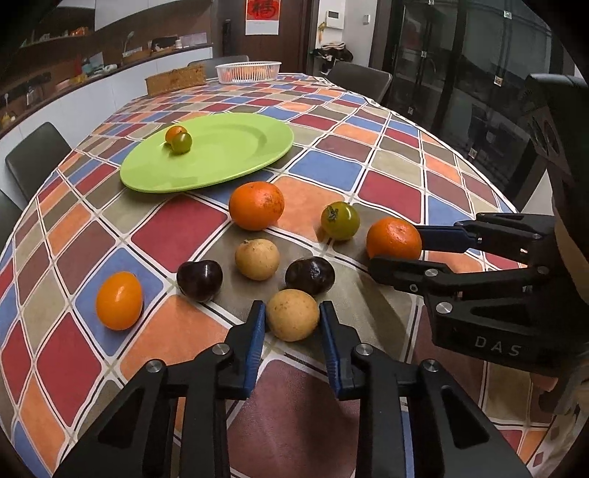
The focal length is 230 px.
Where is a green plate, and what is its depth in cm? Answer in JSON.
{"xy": [232, 145], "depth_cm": 25.7}
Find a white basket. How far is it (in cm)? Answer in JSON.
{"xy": [232, 73], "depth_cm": 60.5}
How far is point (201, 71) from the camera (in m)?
0.638
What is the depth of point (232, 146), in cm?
25.4
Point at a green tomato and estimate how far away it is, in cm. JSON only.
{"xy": [183, 140], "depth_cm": 23.2}
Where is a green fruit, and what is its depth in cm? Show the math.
Location: (340, 220)
Edge pixels: (326, 206), (354, 234)
Span in pixels = √((354 − 326)² + (234 − 206)²) = 40 px
Real span ≈ 2.8 cm
Distance from the camera = focal length × real span ÷ span in pixels = 230 × 2.8 ÷ 40 = 16.1 cm
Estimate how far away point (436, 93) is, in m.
1.007
